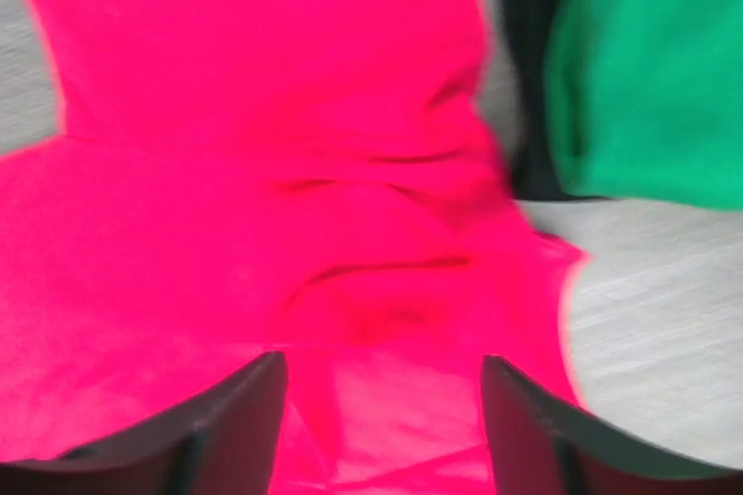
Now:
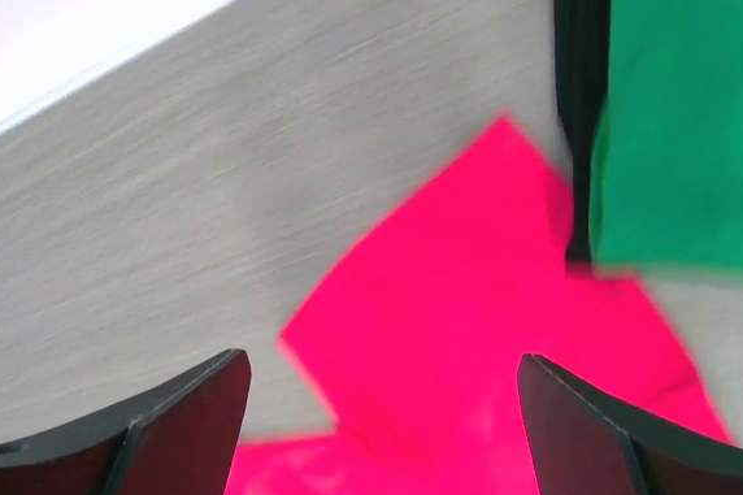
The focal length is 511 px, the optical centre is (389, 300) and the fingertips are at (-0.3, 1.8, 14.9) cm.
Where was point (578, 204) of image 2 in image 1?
[534, 123]
